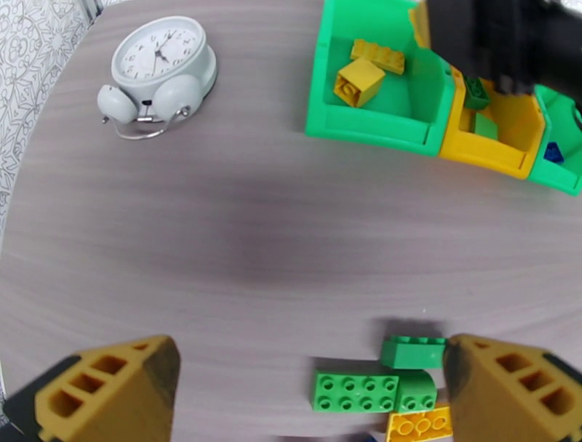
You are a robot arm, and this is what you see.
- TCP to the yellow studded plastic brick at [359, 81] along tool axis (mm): 231
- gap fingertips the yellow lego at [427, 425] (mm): 186
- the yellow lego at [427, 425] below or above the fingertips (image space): below
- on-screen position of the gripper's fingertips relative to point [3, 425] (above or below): above
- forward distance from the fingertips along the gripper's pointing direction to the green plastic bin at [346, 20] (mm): 306
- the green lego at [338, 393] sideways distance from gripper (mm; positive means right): +22
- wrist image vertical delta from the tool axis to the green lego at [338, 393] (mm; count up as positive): -120
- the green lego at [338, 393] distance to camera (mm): 189
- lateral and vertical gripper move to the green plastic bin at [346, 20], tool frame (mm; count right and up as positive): (+47, +142)
